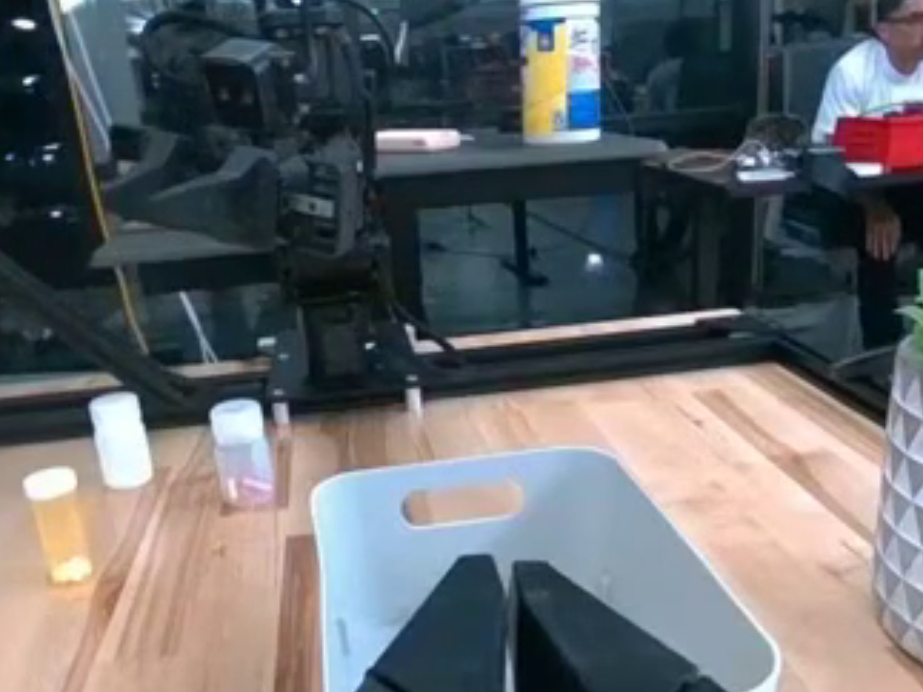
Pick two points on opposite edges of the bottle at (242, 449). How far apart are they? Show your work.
Real size: about 7.0 cm
Edge pixels: (236, 403), (250, 507)
Size in the image = sqrt((250 - 236)^2 + (507 - 403)^2) = 105 px
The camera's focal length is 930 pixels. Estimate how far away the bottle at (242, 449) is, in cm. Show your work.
Distance from the camera = focal length * real size / size in the image = 930 * 7.0 / 105 = 62.0 cm
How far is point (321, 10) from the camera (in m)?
0.63
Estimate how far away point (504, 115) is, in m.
1.45
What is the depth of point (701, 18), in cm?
310.3
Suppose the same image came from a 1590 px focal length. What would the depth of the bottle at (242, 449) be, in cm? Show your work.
Distance from the camera = focal length * real size / size in the image = 1590 * 7.0 / 105 = 106.0 cm
